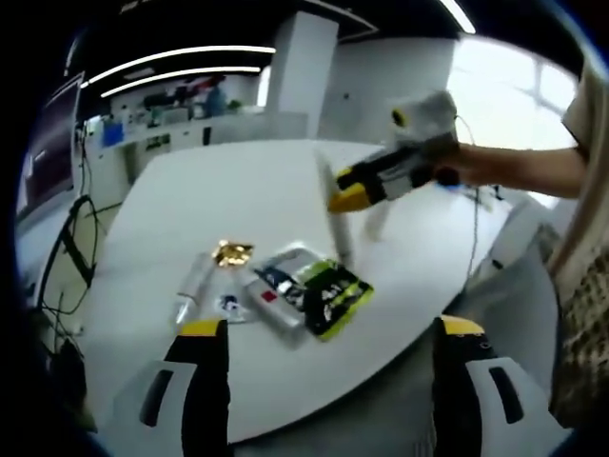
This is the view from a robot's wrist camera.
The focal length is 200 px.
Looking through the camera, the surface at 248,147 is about 90.3 centimeters away.
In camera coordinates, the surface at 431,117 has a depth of 16.7 centimeters.
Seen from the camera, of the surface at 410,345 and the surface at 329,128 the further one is the surface at 329,128.
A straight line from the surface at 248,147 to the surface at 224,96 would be 318.7 centimeters long.
